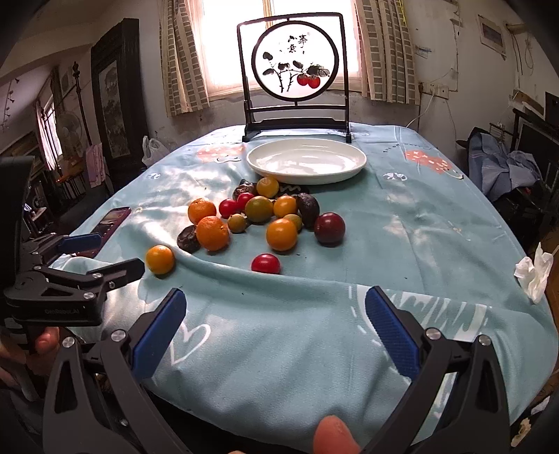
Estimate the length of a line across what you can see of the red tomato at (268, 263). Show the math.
Actual span ~ 3.1 cm
Edge pixels: (252, 261), (280, 265)
Span in the image = sqrt((280 - 252)**2 + (265 - 261)**2) = 28 px
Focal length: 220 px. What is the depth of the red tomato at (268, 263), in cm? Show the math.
Depth = focal length * actual span / span in the image = 220 * 3.1 / 28 = 24.4 cm
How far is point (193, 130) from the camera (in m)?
1.423
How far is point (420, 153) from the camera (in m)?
0.473
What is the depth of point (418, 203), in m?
0.294
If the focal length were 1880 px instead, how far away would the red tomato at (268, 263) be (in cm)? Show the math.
Depth = focal length * actual span / span in the image = 1880 * 3.1 / 28 = 208.1 cm
